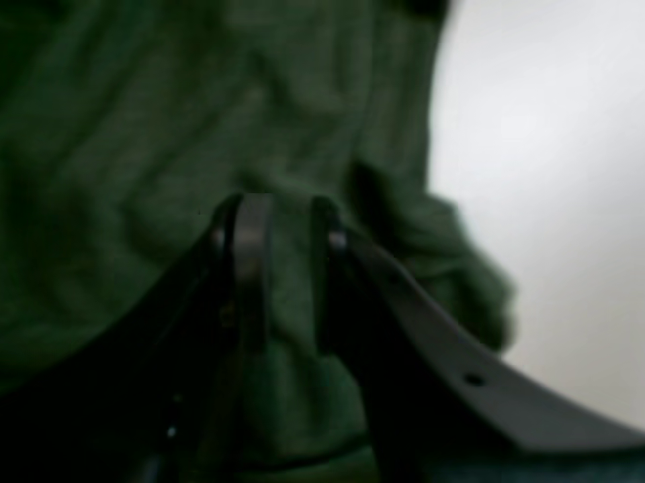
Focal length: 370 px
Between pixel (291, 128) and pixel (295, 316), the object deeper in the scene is pixel (291, 128).
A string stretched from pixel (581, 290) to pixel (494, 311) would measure 4 centimetres.
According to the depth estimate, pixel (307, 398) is 14 centimetres from the camera.
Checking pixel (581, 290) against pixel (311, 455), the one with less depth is pixel (311, 455).
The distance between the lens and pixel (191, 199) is 17 centimetres.
